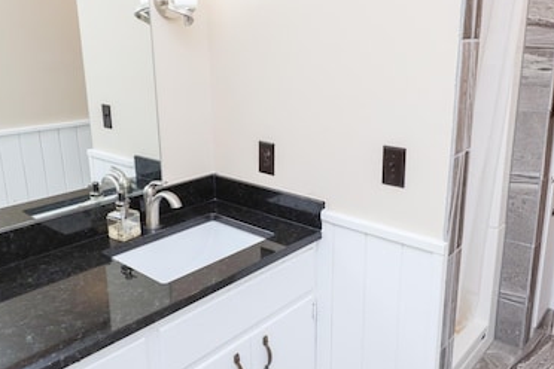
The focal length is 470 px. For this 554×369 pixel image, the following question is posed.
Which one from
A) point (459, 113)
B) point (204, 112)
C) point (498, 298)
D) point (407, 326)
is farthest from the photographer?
point (498, 298)

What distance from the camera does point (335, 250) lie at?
63.6 inches

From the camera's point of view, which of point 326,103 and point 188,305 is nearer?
point 188,305

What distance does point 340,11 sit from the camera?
140cm

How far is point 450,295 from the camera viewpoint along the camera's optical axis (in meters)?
1.45

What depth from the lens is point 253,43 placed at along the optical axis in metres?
1.66

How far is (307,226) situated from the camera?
1668 millimetres

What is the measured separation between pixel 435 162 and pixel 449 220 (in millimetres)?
175

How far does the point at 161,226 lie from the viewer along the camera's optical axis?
5.64 feet

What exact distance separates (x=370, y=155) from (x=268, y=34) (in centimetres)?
55

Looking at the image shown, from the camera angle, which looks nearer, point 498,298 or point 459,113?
point 459,113

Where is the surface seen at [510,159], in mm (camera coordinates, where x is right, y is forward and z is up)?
(1073, 2089, 114)

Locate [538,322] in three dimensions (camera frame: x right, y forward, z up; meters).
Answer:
(1.40, 2.48, -0.74)

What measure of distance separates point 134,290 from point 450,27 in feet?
3.55

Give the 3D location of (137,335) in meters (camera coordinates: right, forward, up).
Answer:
(-0.33, 1.18, -0.36)

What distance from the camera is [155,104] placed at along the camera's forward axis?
1.72 meters

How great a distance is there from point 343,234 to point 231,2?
913 mm

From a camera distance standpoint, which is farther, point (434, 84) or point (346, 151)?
point (346, 151)

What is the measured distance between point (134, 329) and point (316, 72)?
2.99 feet

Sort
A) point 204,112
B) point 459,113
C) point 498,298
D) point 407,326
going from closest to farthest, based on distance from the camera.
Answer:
point 459,113, point 407,326, point 204,112, point 498,298

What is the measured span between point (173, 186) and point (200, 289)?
2.07 ft

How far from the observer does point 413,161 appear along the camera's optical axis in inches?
53.2

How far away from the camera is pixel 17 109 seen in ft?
4.75
